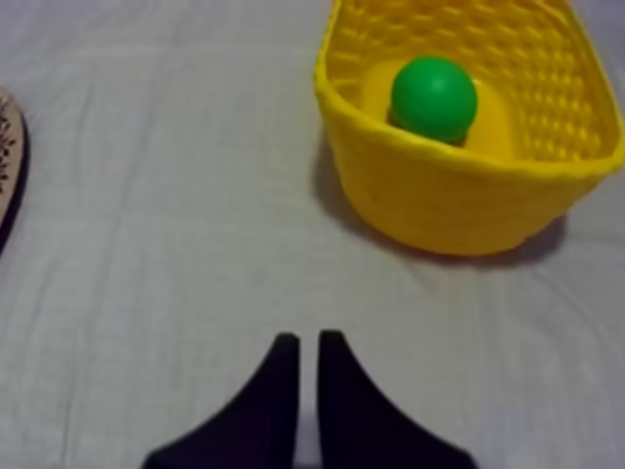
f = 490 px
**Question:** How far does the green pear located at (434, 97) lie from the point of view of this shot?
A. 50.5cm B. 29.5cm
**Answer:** B

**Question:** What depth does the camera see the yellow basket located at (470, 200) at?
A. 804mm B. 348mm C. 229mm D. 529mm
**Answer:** C

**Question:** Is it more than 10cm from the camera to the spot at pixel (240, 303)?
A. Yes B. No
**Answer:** A

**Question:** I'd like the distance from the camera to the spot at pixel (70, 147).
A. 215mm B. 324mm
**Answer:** B

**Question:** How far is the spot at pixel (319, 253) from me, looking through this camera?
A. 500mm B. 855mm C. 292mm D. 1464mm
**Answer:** C

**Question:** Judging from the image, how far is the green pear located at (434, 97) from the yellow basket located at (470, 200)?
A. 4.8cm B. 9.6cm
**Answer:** B

